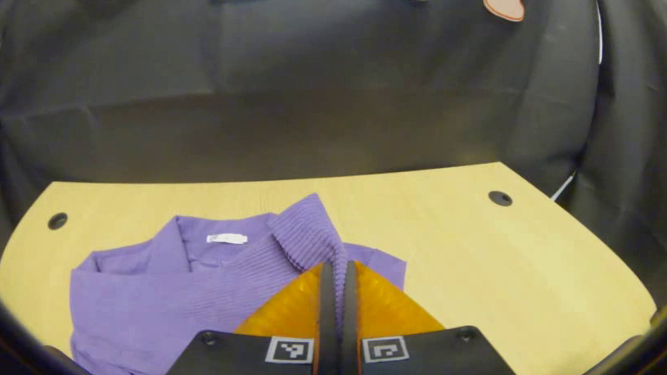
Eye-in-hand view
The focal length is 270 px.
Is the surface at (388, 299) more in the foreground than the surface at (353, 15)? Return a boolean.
True
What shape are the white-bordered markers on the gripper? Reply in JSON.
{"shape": "square"}
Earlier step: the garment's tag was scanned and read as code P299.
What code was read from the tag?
The code read from the tag was P299.
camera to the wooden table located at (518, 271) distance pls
11.6 inches.
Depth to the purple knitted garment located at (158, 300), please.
9.3 inches.
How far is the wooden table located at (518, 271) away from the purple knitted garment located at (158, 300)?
18.8 inches.
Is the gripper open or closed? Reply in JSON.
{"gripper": "closed"}
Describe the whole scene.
A purple ribbed garment lies on a pale wooden table, with part of it folded up near the gripper. The gripper has orange fingers and black-and-white markers, and reaches in from the bottom of the view. Dark fabric hangs behind the table.
